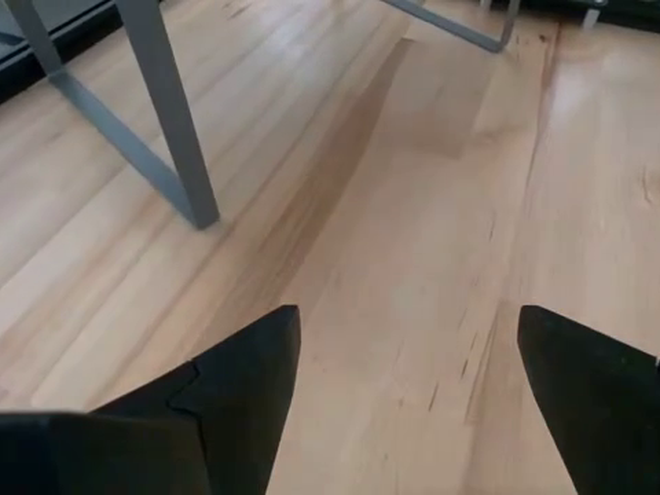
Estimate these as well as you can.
deeper of the spot at pixel (308, 167) and the spot at pixel (437, 389) ... the spot at pixel (308, 167)
deeper of the spot at pixel (388, 327) and the spot at pixel (92, 237) ... the spot at pixel (92, 237)
deeper of the spot at pixel (94, 219) and the spot at pixel (332, 409) ... the spot at pixel (94, 219)
Euclidean distance the spot at pixel (388, 327) to the spot at pixel (387, 281) ... 3 centimetres
dist the spot at pixel (332, 409) to the spot at pixel (94, 219) ... 19 centimetres
camera depth of the spot at pixel (387, 281) ... 25 centimetres
